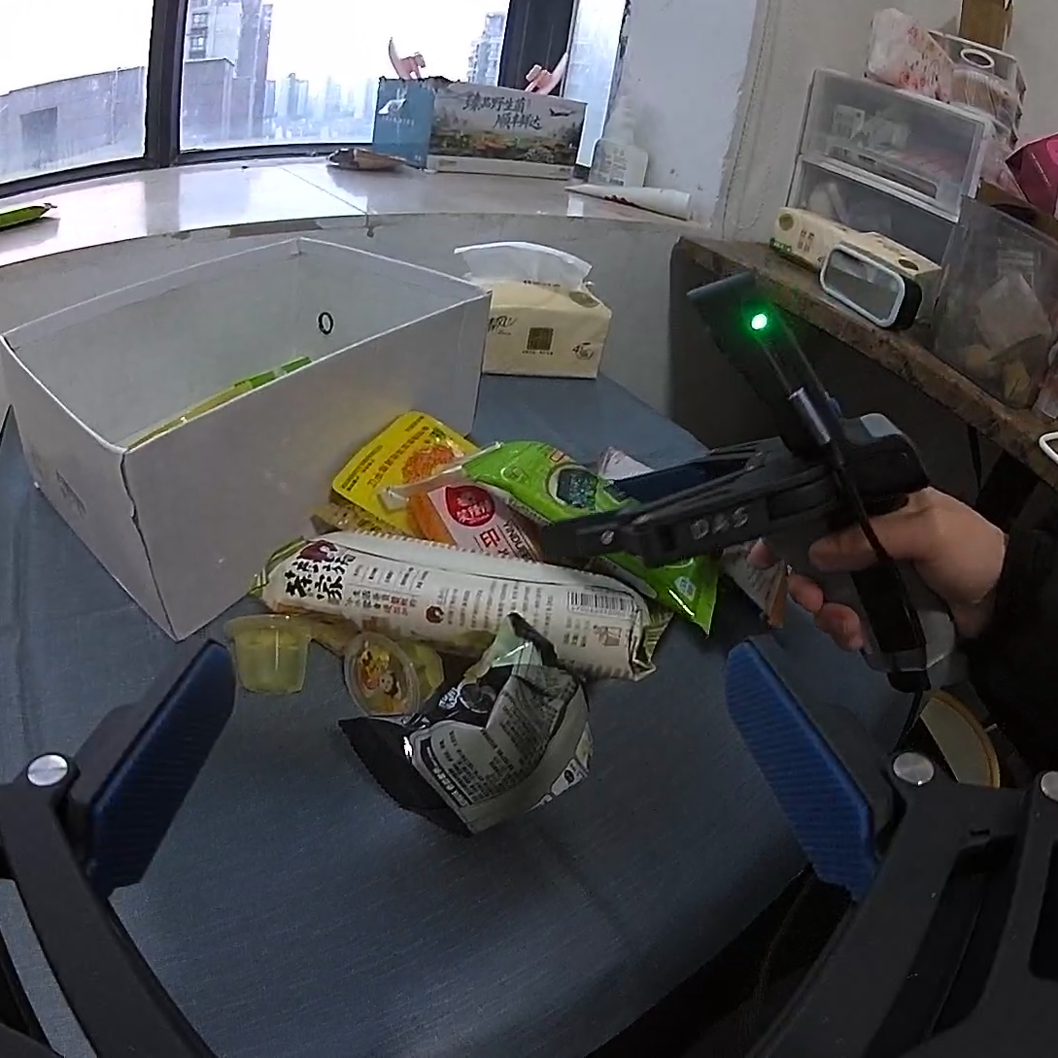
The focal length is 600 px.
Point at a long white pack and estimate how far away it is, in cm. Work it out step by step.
Location: (455, 592)
Edges: (271, 558), (652, 637)
Span in the image = √((652 - 271)² + (637 - 558)²) = 389 px
True span ≈ 16.8 cm
Distance = focal length × true span / span in the image = 600 × 16.8 / 389 = 25.9 cm
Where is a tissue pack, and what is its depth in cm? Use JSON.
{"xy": [543, 329], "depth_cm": 54.6}
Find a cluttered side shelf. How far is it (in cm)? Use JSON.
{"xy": [933, 340], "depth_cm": 54.6}
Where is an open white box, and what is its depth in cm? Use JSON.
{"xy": [260, 418], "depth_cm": 26.8}
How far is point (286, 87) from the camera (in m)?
0.888
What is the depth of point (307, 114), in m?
0.940
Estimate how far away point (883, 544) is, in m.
0.198
